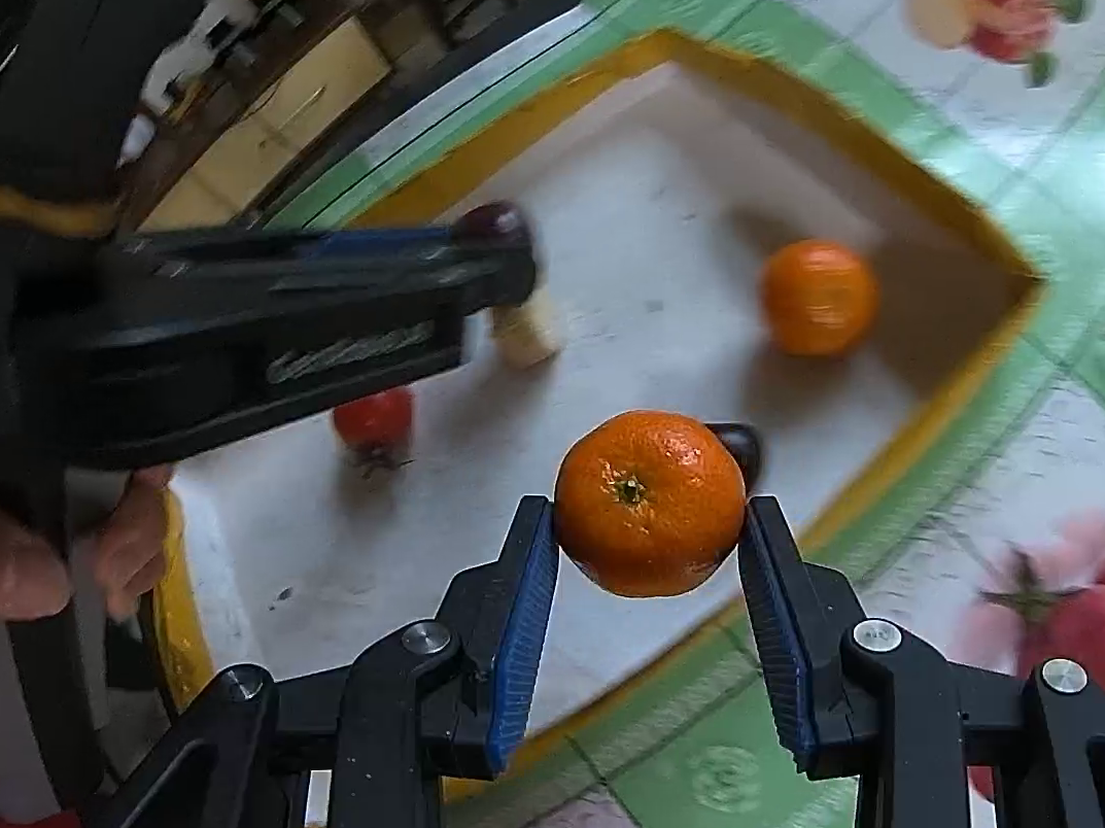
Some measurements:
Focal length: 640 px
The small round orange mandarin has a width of 3 cm.
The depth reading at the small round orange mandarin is 11 cm.
